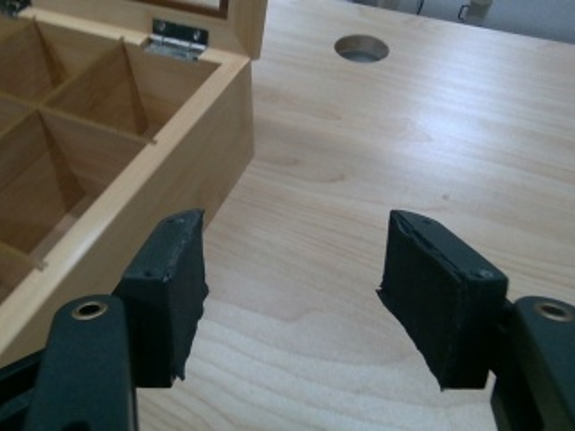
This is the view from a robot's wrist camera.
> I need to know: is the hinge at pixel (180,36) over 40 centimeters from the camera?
Nope
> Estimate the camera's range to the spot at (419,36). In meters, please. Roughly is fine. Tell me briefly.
The z-distance from the camera to the spot at (419,36) is 0.38 meters.
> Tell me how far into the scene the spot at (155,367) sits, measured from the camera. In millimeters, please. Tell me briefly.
The z-distance from the camera to the spot at (155,367) is 73 millimeters.
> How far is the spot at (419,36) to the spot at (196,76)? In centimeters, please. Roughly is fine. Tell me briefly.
The straight-line distance between the spot at (419,36) and the spot at (196,76) is 25 centimeters.
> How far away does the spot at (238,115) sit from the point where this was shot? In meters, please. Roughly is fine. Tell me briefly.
Along the camera's viewing axis, the spot at (238,115) is 0.22 meters out.
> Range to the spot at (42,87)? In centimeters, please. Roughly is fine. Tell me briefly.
Measured from the camera, the spot at (42,87) is 26 centimeters away.
